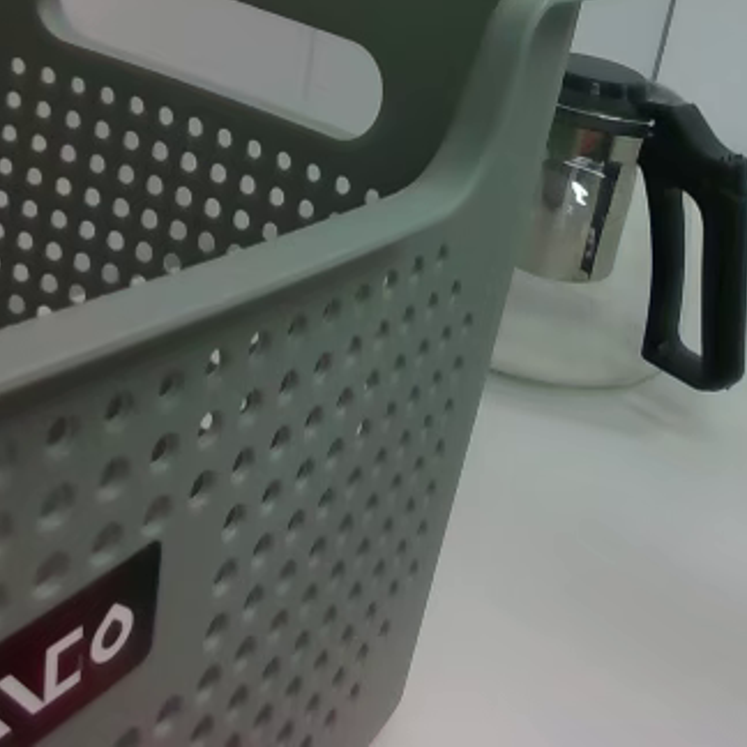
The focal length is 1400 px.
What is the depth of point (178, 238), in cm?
39.4
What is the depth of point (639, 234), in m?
0.574
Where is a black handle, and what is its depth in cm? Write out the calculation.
Position in the image: (683, 160)
Opposite edges: (694, 106), (701, 387)
Size in pixels = sqrt((701 - 694)^2 + (387 - 106)^2) = 281 px
True size ≈ 10.9 cm
Depth = focal length * true size / size in pixels = 1400 * 10.9 / 281 = 54.3 cm
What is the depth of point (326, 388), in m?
0.241
